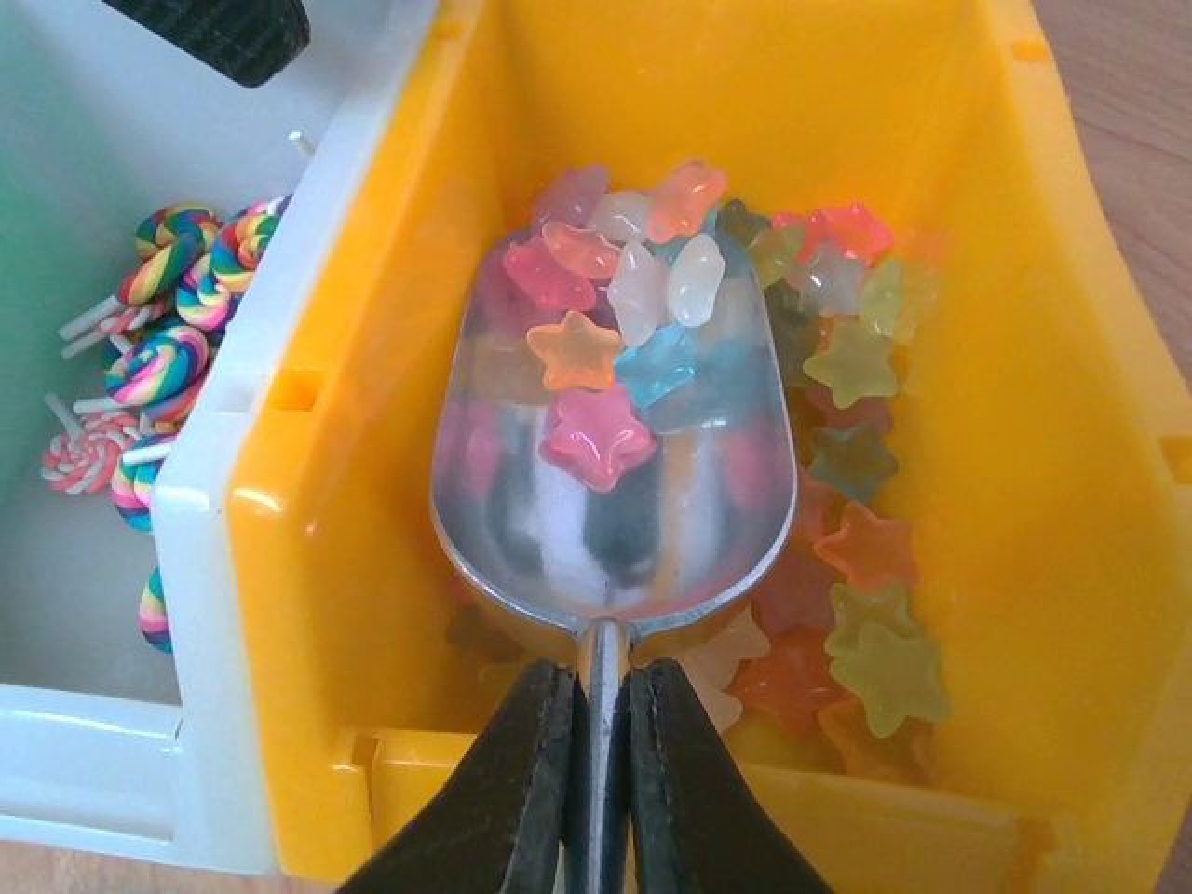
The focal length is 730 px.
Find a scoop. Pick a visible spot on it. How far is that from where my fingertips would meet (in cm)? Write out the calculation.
Where the fingertips would meet: at (605, 704), depth ≈ 9.5 cm
Scoop: at (615, 568), depth ≈ 11.0 cm
Ahead = object depth - fingertip depth = 11.0 - 9.5 = 1.5 cm
Right of the fingertips ≈ 0.2 cm
Down from the fingertips ≈ -1.5 cm
Straight-line distance = √(ahead² + right² + down²) = √(1.5² + 0.2² + (-1.5)²) = 2.1 cm
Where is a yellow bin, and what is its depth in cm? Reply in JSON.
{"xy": [1040, 446], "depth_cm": 11.2}
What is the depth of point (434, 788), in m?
0.101
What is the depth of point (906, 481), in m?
0.163
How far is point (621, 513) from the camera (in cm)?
11.8
